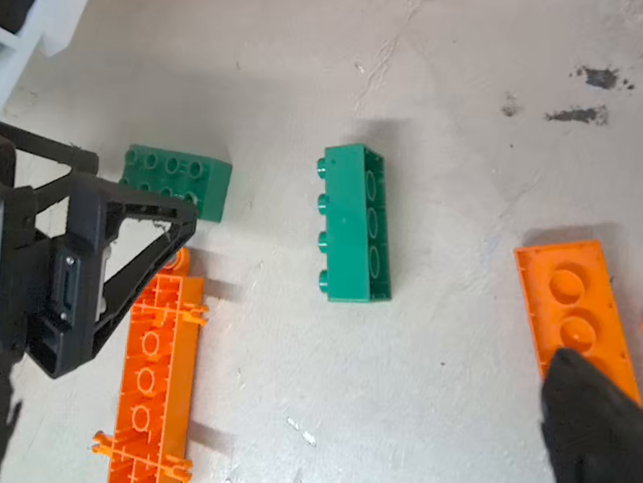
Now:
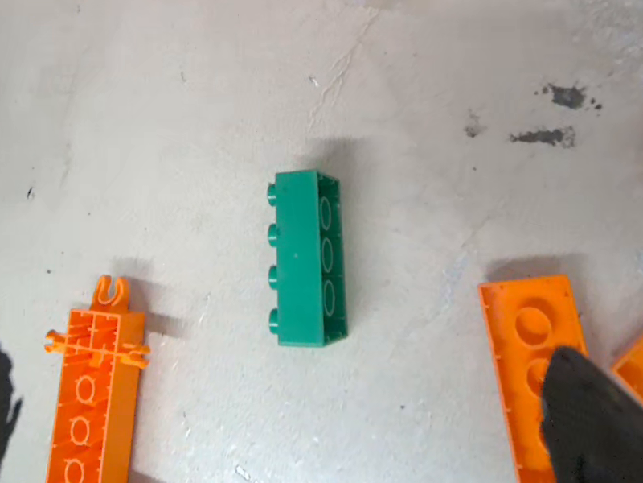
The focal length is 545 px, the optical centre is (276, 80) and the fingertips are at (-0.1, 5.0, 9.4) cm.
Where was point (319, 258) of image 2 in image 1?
[365, 225]
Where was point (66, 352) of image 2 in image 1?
[133, 311]
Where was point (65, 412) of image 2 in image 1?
[132, 364]
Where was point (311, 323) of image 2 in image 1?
[358, 283]
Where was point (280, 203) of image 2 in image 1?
[329, 175]
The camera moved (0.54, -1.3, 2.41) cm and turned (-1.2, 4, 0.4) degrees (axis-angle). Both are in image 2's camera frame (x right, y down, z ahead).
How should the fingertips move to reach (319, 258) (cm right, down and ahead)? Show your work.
Same point in image 1: (365, 225)
Lens distortion: small
With the camera's turn undone = (365, 225) rotated by (1.2, -4, -0.4) degrees = (327, 211)
Disparity in y = 211 - 258 = -47 px
Pixels from centre = 211 - 80 = 131 px
Depth = (focal length * move down - pixels from centre * move ahead) / disparity = (545 * (-1.3) - 131 * 2.41) / (-47) = (-708.5 - 315.71) / (-47) = -1024.21 / (-47) = 21.8 cm
Right of the camera: about 1.7 cm
Down from the camera: about 6.6 cm
Offset = (right, down, depth) - fingertips = (1.7, 6.6, 21.8) - (-0.1, 5.0, 9.4) = (1.8, 1.6, 12.4) cm
Between the fingers? no
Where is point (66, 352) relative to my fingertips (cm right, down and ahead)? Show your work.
Same point in image 1: (133, 311)
Lens distortion: small
With the camera's turn undone = (133, 311) rotated by (1.2, -4, -0.4) degrees = (95, 303)
Disparity in y = 303 - 352 = -49 px
Pixels from centre = 303 - 80 = 223 px
Depth = (focal length * move down - pixels from centre * move ahead) / disparity = (545 * (-1.3) - 223 * 2.41) / (-49) = (-708.5 - 537.43) / (-49) = -1245.93 / (-49) = 25.4 cm
Right of the camera: about -9.8 cm
Down from the camera: about 11.9 cm
Offset = (right, down, depth) - fingertips = (-9.8, 11.9, 25.4) - (-0.1, 5.0, 9.4) = (-9.7, 6.9, 16.0) cm
Between the fingers? no
